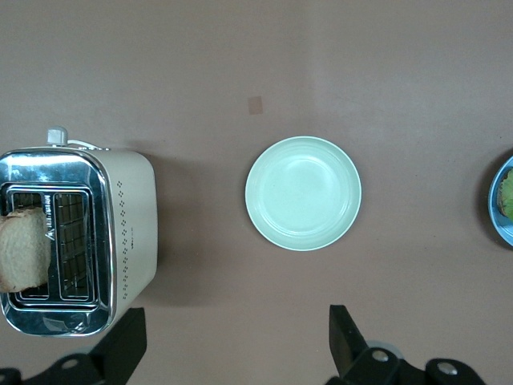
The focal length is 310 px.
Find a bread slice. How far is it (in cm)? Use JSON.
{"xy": [24, 241], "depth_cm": 37.7}
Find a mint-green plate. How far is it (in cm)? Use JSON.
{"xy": [303, 186], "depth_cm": 54.8}
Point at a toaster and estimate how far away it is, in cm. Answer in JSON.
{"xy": [93, 192], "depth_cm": 37.9}
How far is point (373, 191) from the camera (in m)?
0.555
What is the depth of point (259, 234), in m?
0.568
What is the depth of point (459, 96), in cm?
53.2
